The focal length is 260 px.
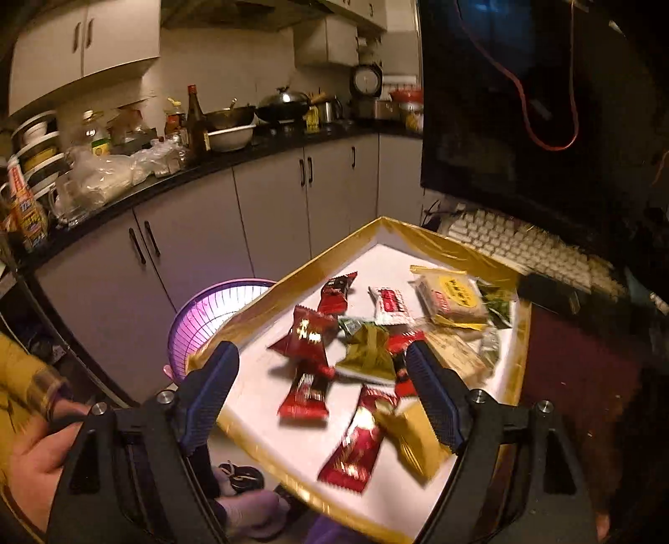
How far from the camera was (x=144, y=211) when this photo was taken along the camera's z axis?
63.5 cm

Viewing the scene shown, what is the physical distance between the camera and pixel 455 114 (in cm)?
32.9

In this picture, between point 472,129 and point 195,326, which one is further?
point 195,326

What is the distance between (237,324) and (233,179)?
799 mm

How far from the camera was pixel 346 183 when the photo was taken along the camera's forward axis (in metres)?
1.438

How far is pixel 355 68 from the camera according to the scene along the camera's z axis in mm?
1450

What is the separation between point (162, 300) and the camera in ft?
2.570

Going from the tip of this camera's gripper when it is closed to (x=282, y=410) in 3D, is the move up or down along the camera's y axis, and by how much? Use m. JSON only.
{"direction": "down", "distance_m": 0.064}

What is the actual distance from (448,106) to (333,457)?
49.1 centimetres

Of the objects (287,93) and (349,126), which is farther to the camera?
(349,126)

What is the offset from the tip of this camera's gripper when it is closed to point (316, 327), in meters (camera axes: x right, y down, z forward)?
(-0.006, 0.009, 0.081)

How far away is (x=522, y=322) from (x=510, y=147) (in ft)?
0.965

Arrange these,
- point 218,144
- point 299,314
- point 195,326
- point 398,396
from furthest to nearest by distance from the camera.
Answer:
point 218,144 > point 195,326 > point 299,314 > point 398,396

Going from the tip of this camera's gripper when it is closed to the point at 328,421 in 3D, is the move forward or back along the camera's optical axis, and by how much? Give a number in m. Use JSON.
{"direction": "forward", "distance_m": 0.045}

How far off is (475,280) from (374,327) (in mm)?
185

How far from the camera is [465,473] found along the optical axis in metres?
0.041

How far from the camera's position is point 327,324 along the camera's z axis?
8.68 inches

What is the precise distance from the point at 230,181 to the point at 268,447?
0.890 metres

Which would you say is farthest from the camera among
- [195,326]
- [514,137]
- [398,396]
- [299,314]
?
[195,326]

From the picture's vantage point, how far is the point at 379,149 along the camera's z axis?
160.3cm

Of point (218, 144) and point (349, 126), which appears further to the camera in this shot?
point (349, 126)

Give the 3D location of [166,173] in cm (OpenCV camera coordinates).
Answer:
(-50.9, -32.8, 67.7)

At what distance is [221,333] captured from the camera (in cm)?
19.9

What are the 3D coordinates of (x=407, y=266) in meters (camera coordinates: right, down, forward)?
(0.112, -0.011, 0.335)

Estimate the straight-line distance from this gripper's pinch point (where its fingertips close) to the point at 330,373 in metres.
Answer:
0.082

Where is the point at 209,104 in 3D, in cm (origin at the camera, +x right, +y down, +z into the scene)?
(-61.8, -92.3, 107.6)

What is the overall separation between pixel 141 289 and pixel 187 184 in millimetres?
379
